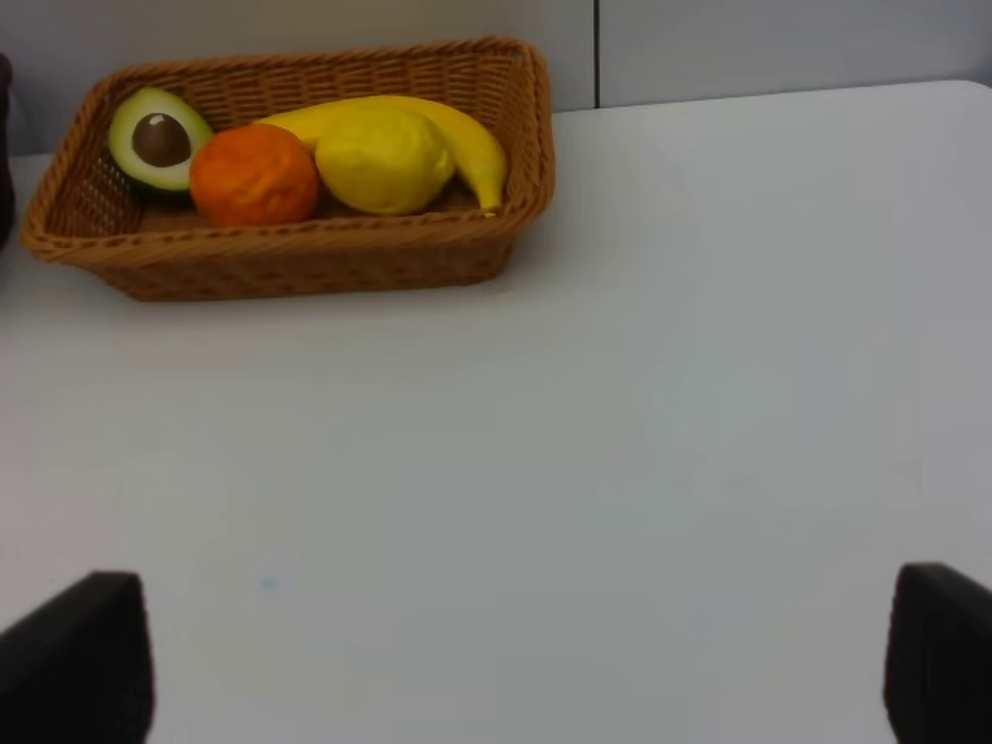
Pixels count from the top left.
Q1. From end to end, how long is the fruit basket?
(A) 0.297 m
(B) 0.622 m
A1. A

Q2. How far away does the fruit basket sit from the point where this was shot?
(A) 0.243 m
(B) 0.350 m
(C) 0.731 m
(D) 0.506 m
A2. D

